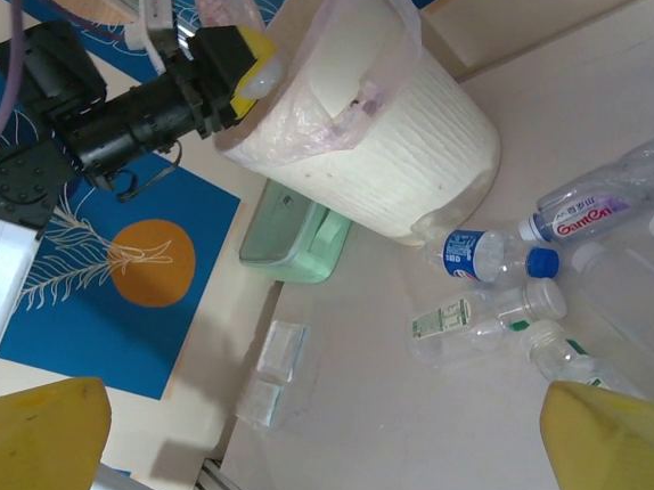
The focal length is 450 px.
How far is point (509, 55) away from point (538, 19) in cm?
6.9

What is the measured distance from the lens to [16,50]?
34.1 cm

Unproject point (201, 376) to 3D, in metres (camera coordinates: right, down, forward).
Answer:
(-0.240, 0.251, 0.850)

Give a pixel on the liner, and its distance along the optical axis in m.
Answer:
[350, 75], 0.427 m

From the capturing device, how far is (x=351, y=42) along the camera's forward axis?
16.26 inches

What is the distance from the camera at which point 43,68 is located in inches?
13.72

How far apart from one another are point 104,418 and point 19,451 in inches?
1.04

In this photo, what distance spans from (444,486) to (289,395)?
325 millimetres

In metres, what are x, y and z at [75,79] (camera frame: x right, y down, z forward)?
(-0.207, -0.137, 0.361)

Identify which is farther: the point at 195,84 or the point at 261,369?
the point at 261,369

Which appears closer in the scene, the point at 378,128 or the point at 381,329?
the point at 378,128

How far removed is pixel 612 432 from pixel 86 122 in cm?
41.0

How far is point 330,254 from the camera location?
771 millimetres

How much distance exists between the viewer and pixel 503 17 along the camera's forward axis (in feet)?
2.051

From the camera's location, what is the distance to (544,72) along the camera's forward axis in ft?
1.942

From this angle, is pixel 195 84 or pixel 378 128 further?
pixel 378 128

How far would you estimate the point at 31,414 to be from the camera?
73 mm

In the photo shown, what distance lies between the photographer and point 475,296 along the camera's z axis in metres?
0.458
